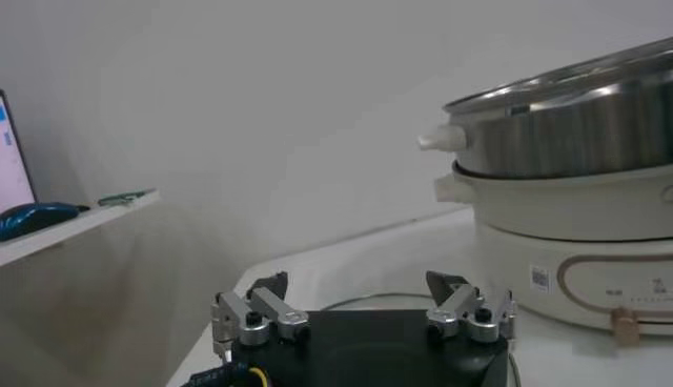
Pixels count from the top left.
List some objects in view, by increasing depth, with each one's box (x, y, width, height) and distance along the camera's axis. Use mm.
1. white electric steamer pot: [419, 39, 254, 303], 265 mm
2. blue computer mouse: [0, 203, 86, 38], 468 mm

